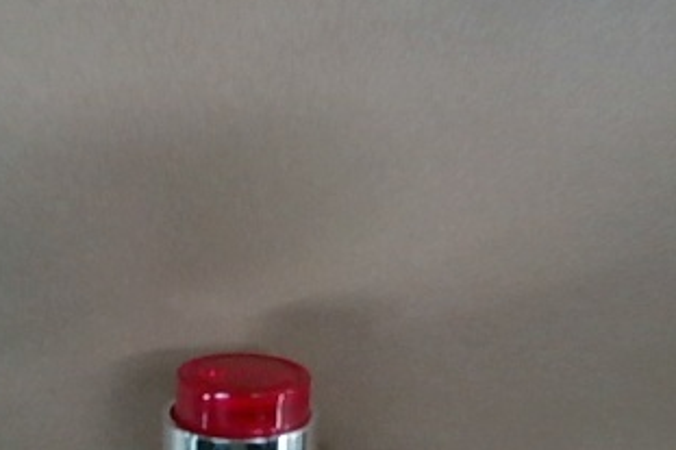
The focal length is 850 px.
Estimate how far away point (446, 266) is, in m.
0.168
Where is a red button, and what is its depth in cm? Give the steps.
Location: (233, 394)
Opposite edges: (177, 395), (309, 395)
Size in the image = 309 − 177 = 132 px
Real size ≈ 2.3 cm
Depth = focal length × real size / size in the image = 850 × 2.3 / 132 = 14.8 cm
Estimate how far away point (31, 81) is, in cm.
15.6
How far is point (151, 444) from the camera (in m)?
0.172
